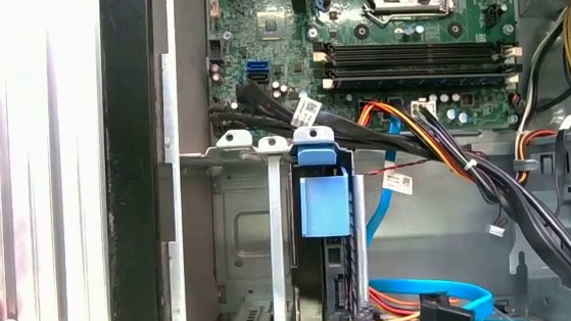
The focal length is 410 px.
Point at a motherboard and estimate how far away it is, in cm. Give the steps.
Location: (343, 14)
Opposite edges: (208, 26), (515, 26)
Span in pixels = 515 - 208 = 307 px
Actual span ≈ 24.2 cm
Distance = focal length × actual span / span in pixels = 410 × 24.2 / 307 = 32.3 cm
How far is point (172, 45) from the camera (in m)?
0.165
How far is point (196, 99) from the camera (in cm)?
27.1
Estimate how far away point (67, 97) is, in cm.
32.6
